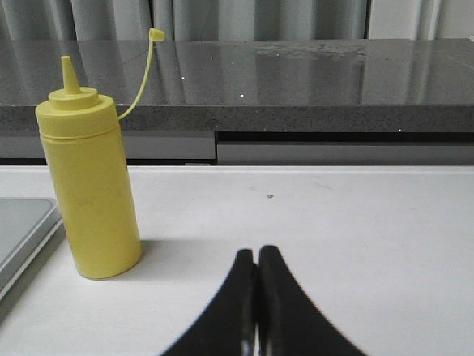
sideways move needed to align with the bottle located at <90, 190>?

left 14.3 cm

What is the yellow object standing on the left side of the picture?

A squeeze bottle

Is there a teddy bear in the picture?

No, there isn't one.

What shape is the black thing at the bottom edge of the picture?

It comes to a point at the top and spreads out into prongs below.

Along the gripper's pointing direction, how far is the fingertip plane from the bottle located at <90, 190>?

20.8 cm

